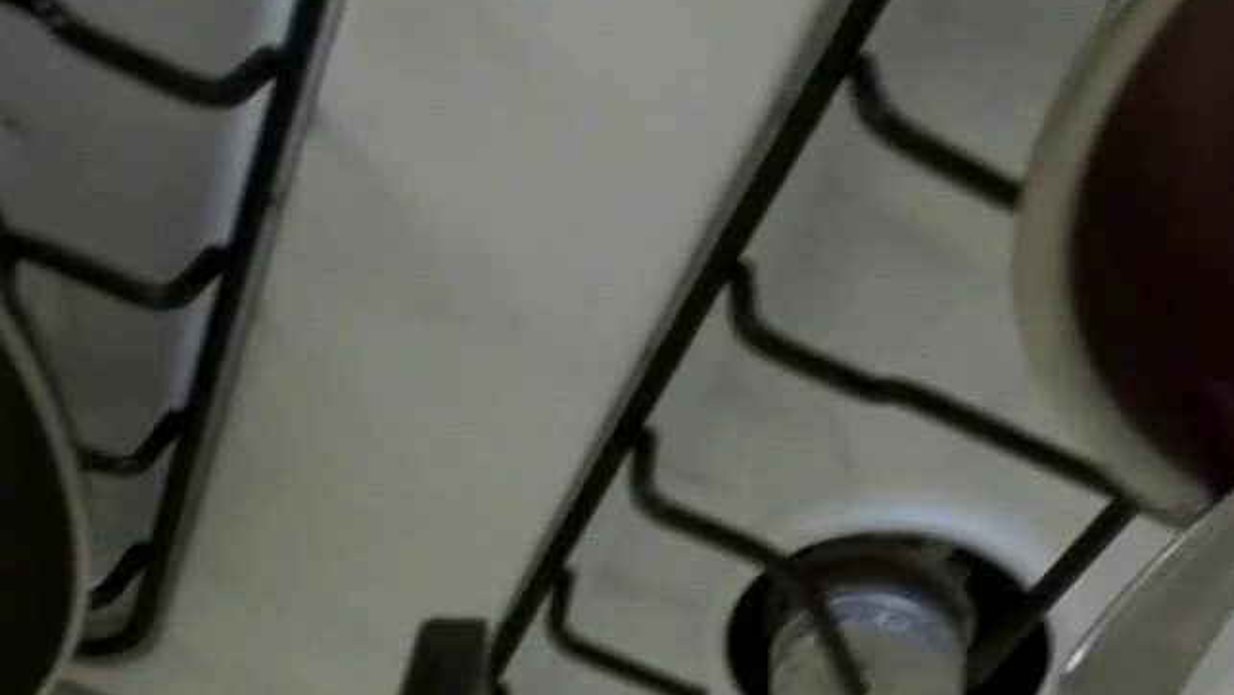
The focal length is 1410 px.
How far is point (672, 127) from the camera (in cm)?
32.8
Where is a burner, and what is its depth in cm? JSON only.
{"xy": [912, 598], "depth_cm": 42.3}
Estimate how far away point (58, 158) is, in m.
0.376
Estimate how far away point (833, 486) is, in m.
0.403
